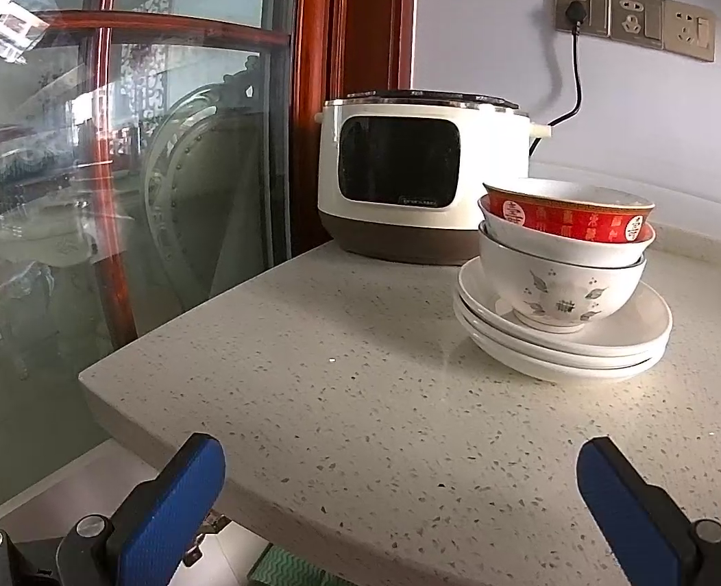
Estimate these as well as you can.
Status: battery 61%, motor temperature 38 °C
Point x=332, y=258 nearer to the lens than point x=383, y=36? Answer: Yes.
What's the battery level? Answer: 61%
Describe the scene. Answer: A speckled countertop holds a stack of dishware beside a white and brown appliance with a dark front panel. Wall sockets are at the upper right, and a glass panel with reddish-brown wooden framing is on the left. Two blue and black gripper fingers reach in at the bottom.
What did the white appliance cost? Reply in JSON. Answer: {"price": null, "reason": "can't tell from the photo"}
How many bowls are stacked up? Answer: Three bowls
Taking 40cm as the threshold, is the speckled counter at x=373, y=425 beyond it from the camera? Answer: No.
